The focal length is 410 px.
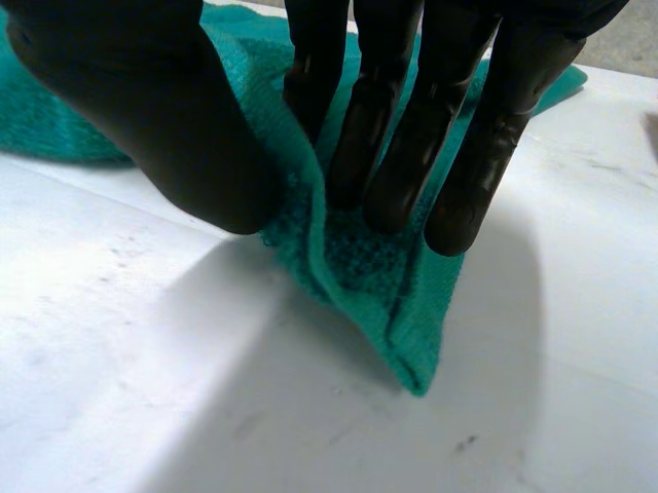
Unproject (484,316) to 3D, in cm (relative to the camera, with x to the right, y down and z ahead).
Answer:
(4.5, 2.1, 11.5)

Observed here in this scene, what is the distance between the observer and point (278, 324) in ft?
0.343

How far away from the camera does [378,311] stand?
0.349ft

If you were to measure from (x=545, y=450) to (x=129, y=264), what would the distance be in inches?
4.51

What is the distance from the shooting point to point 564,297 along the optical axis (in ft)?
0.412

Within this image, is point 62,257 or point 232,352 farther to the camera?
point 62,257

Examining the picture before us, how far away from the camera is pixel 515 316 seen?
0.382 feet

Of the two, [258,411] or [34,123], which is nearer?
[258,411]

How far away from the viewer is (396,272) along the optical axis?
0.118 m

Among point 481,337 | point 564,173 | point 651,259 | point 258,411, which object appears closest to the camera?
point 258,411

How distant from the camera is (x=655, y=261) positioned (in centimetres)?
14.8

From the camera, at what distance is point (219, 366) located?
9.3 cm

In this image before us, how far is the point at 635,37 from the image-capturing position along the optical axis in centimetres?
47.8

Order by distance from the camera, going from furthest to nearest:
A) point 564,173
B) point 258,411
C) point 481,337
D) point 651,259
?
point 564,173, point 651,259, point 481,337, point 258,411

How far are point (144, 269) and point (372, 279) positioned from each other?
0.065 metres

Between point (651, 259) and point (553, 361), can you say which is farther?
point (651, 259)

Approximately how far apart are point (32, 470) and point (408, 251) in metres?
0.103

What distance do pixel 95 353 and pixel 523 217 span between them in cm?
15.5

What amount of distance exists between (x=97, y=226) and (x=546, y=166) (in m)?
0.206

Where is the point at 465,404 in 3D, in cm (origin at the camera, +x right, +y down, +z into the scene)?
(3.2, 3.7, 9.1)

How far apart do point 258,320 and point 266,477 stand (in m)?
0.039

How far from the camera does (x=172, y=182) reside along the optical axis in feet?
0.248

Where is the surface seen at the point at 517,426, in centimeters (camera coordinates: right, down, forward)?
(4.2, 4.0, 8.8)
